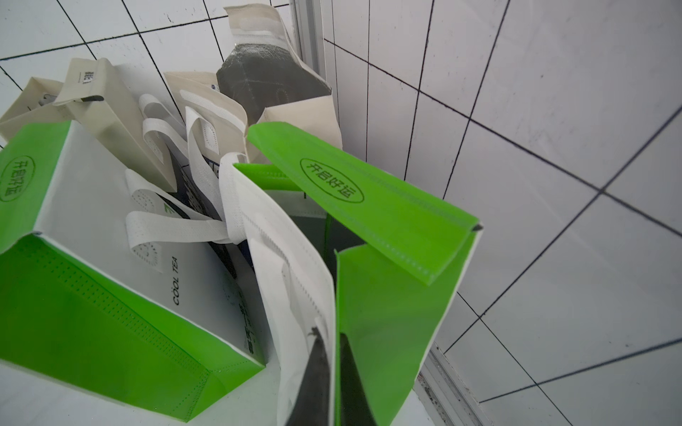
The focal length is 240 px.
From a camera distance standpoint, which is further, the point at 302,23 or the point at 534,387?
the point at 302,23

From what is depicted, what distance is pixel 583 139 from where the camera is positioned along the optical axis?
0.129 metres

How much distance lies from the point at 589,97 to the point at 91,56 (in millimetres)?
445

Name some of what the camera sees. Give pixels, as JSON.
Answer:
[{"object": "takeout bag", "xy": [391, 313]}]

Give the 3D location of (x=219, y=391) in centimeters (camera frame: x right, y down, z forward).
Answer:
(-13.7, 20.3, 29.1)

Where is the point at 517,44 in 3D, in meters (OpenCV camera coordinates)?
(0.113, -0.096, 0.144)

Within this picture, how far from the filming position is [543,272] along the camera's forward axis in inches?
6.88

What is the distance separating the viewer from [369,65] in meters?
0.279

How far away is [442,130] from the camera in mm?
217

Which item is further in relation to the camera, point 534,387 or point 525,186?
point 534,387

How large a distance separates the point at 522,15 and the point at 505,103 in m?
0.045

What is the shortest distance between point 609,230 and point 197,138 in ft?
1.176

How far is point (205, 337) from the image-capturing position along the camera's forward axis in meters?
0.232

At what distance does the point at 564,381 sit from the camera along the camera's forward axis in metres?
0.188

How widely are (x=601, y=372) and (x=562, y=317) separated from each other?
0.119 feet

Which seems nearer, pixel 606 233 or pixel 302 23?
pixel 606 233

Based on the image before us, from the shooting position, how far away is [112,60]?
0.915 ft

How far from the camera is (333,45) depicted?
0.328m
